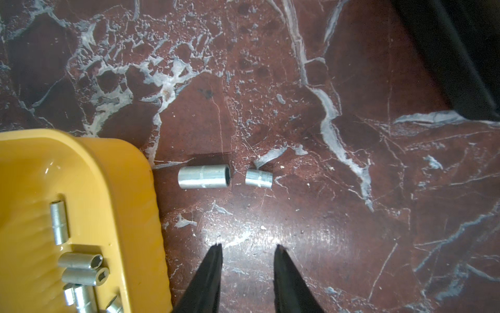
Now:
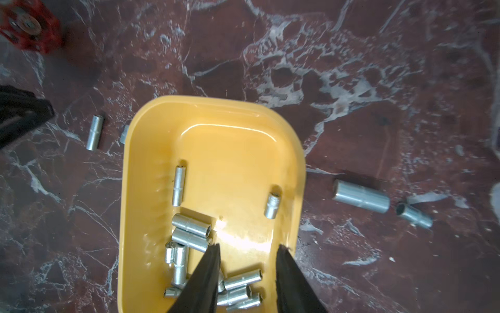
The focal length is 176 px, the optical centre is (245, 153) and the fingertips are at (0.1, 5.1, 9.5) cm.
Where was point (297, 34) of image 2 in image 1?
[105, 33]
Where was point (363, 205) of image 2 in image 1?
[207, 186]
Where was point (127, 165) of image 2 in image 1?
out of view
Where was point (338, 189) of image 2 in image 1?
[179, 177]
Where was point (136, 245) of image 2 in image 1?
out of view
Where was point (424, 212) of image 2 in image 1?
[266, 172]
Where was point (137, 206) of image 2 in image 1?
out of view
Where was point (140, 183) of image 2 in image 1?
out of view
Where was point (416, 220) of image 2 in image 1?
[258, 183]
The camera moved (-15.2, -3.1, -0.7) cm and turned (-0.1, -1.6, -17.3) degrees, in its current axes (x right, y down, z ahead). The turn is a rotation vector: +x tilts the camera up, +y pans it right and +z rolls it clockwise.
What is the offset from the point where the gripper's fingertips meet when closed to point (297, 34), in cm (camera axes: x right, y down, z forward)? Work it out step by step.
Same point in image 1: (105, 33)
Lens distortion: small
Corrected for the turn = (105, 33) rotated by (0.1, 1.6, 17.3) degrees = (154, 0)
Shift in x = 154 - 297 = -143 px
Pixels from centre = 154 - 245 = -91 px
Depth = (focal length * move right - pixels from centre * move ahead) / shift = (176 * (-15.2) - (-91) * (-0.7)) / (-143) = (-2675.2 - 63.7) / (-143) = -2738.9 / (-143) = 19.2 cm
Right of the camera ~ 5.7 cm
Down from the camera ~ -12.1 cm
Offset = (right, down, depth) - fingertips = (5.7, -12.1, 19.2) - (0.1, 5.1, 9.5) = (5.6, -17.2, 9.7) cm
Would closing now pinch that exact spot? no
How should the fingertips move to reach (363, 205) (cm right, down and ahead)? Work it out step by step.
Same point in image 1: (207, 186)
Lens distortion: small
Corrected for the turn = (207, 186) rotated by (0.1, 1.6, 17.3) degrees = (204, 174)
Shift in x = 204 - 363 = -159 px
Pixels from centre = 204 - 245 = -41 px
Depth = (focal length * move right - pixels from centre * move ahead) / shift = (176 * (-15.2) - (-41) * (-0.7)) / (-159) = (-2675.2 - 28.7) / (-159) = -2703.9 / (-159) = 17.0 cm
Right of the camera ~ 11.4 cm
Down from the camera ~ 4.7 cm
Offset = (right, down, depth) - fingertips = (11.4, 4.7, 17.0) - (0.1, 5.1, 9.5) = (11.3, -0.4, 7.5) cm
Would closing now pinch that exact spot? no
